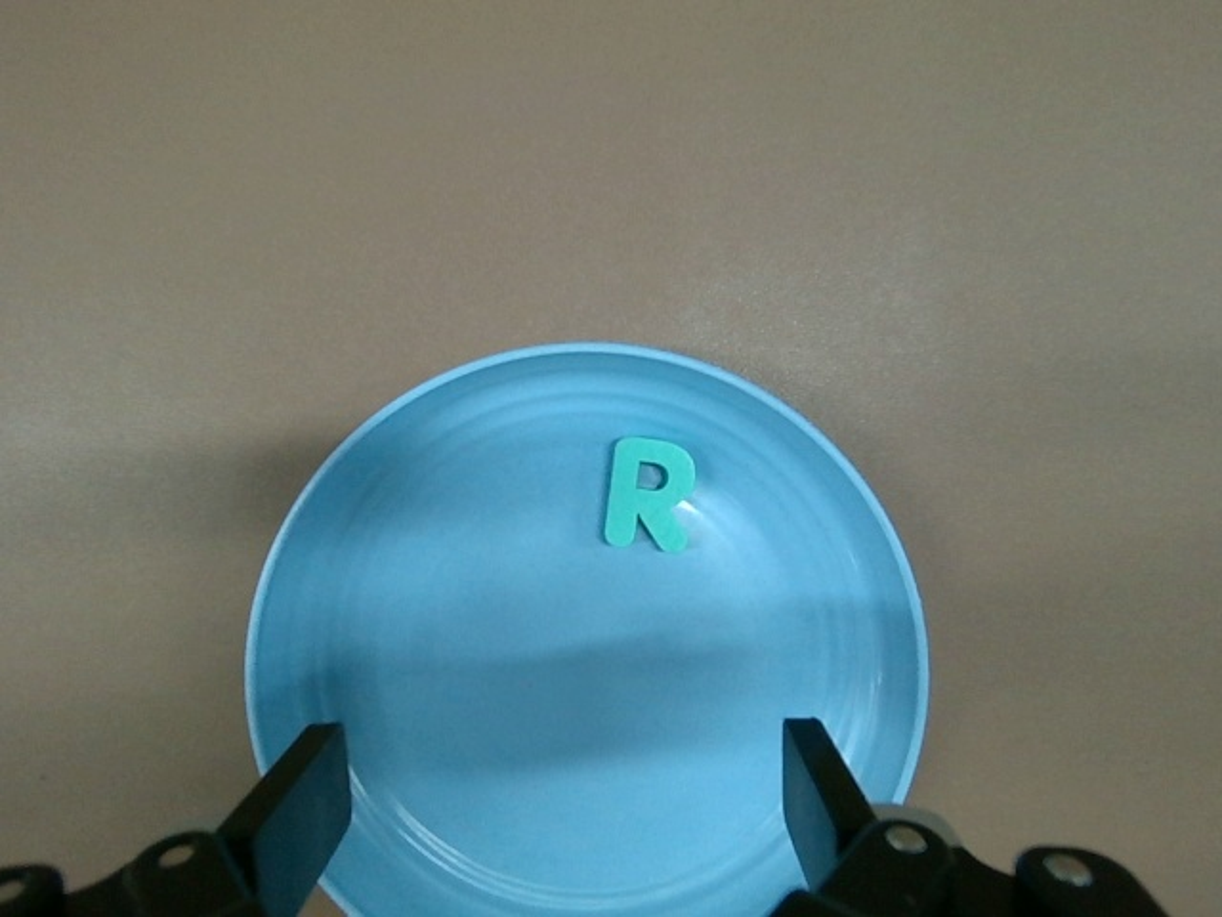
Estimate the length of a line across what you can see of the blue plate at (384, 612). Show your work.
Actual size ≈ 19.2 cm
Opposite edges: (249, 630), (925, 630)
Size in the image = 925 - 249 = 676 px
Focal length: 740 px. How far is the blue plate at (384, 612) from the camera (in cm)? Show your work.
Distance = focal length · actual size / size in the image = 740 · 19.2 / 676 = 21.0 cm
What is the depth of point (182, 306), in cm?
22.9
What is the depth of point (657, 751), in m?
0.23
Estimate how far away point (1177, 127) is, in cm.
22.9
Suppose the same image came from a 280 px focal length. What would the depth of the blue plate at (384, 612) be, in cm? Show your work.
Distance = focal length · actual size / size in the image = 280 · 19.2 / 676 = 8.0 cm
